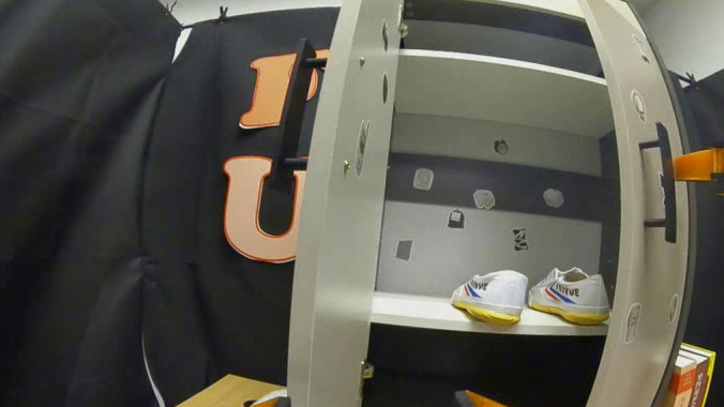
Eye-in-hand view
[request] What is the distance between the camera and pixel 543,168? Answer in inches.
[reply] About 27.5 inches from the camera.
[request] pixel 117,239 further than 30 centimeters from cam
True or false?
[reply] true
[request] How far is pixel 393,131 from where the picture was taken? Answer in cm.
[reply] About 75.1 centimeters from the camera.
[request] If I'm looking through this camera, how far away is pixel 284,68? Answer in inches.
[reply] Roughly 39.8 inches from the viewpoint.
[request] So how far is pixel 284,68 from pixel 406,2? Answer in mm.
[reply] About 562 millimeters.
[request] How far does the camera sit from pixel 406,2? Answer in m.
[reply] Somewhere near 0.558 meters.
